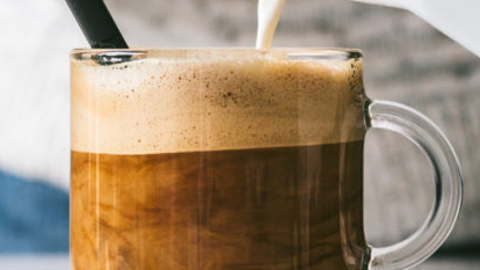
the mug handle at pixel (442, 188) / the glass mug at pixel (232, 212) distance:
0.074m
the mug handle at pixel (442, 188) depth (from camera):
0.548m
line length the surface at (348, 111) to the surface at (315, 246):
0.039m
